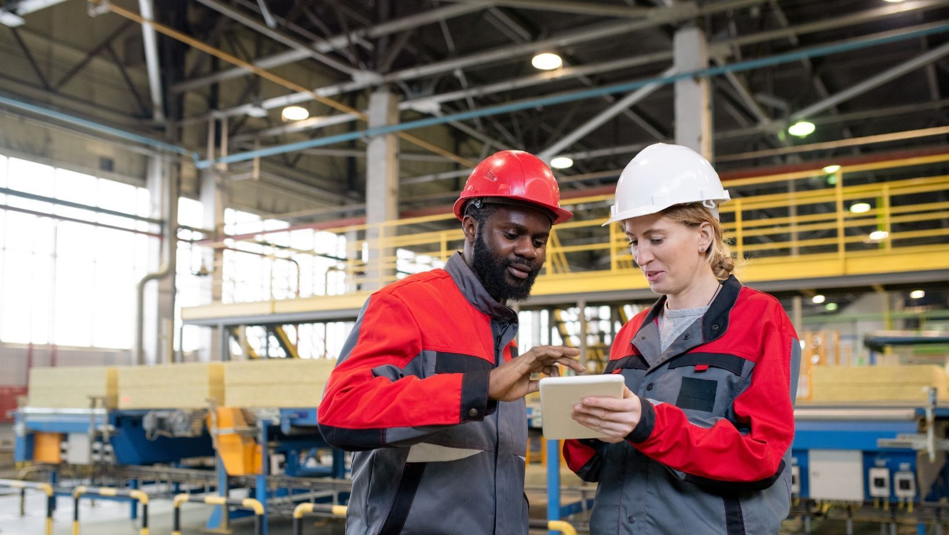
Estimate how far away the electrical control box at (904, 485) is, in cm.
655.5
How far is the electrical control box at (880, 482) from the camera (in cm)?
660.9
